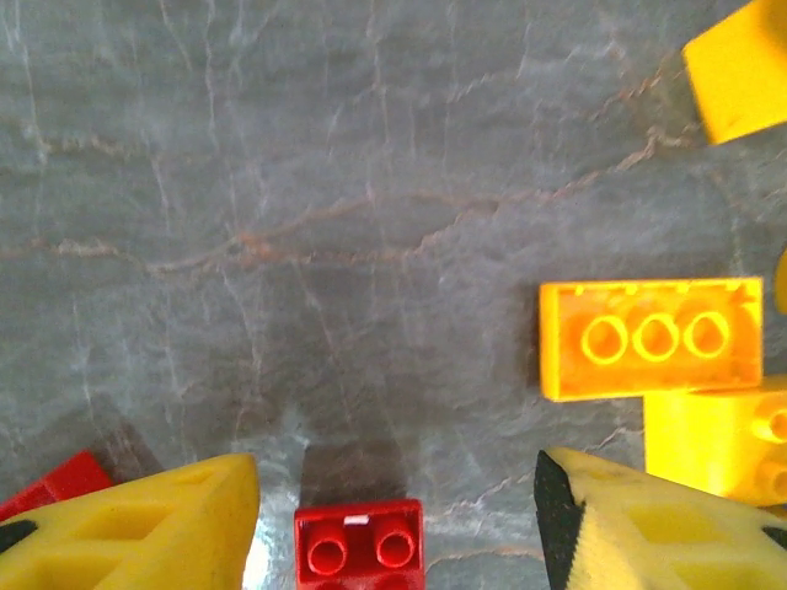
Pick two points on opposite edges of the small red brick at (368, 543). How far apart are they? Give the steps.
True size ≈ 3.1 cm
Edges: (294, 543), (423, 543)
Apparent size = 423 - 294 = 129 px
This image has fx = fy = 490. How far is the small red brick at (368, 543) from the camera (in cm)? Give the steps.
Distance = focal length × true size / apparent size = 490 × 3.1 / 129 = 11.8 cm
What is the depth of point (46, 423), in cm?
12.4
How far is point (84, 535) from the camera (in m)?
0.066
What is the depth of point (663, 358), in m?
0.134
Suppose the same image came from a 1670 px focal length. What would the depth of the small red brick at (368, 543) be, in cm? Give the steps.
Distance = focal length × true size / apparent size = 1670 × 3.1 / 129 = 40.1 cm
